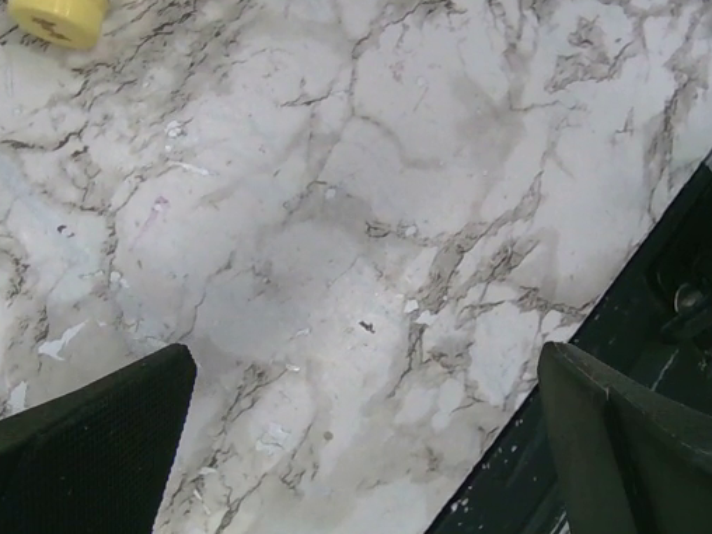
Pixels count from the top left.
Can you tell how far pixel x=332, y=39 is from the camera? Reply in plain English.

From where the picture was taken, pixel x=332, y=39 is about 301 millimetres away.

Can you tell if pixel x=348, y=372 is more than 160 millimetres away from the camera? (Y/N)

Y

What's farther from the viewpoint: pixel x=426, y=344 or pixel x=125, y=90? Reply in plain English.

Depth comparison of pixel x=426, y=344 and pixel x=125, y=90: the farther is pixel x=426, y=344.

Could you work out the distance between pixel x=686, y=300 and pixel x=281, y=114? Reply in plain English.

Measured in 3D, the distance from pixel x=686, y=300 to pixel x=281, y=114 is 278 millimetres.

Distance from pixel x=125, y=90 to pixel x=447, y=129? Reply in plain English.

Pixel x=447, y=129 and pixel x=125, y=90 sit about 158 millimetres from each other.

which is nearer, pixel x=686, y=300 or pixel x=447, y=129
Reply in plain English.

In the depth comparison of pixel x=686, y=300 and pixel x=447, y=129, the closer one is pixel x=447, y=129.

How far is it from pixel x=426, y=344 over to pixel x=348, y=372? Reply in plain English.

As the crow flies, pixel x=426, y=344 to pixel x=348, y=372 is 45 millimetres.

